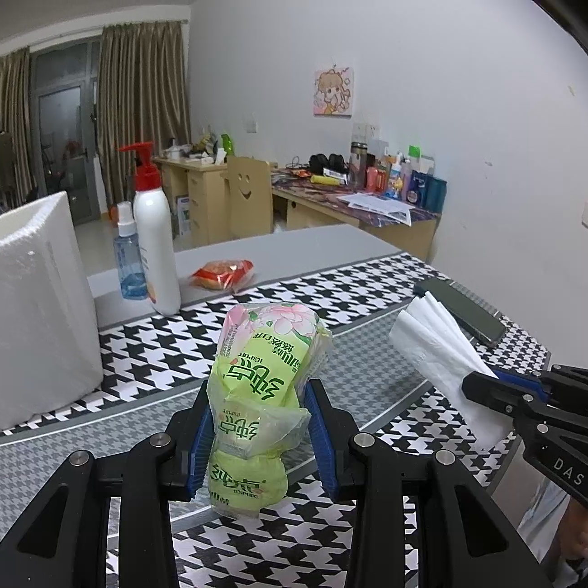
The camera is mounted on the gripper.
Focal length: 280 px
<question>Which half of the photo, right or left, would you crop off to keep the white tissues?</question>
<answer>Left</answer>
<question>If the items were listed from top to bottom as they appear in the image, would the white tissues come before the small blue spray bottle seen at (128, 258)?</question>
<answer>No</answer>
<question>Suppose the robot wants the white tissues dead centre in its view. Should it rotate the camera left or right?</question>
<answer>Right</answer>
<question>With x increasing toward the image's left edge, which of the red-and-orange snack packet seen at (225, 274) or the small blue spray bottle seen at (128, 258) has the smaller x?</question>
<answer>The red-and-orange snack packet</answer>
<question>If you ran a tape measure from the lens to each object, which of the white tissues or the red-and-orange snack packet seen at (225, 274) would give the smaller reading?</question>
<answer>The white tissues</answer>
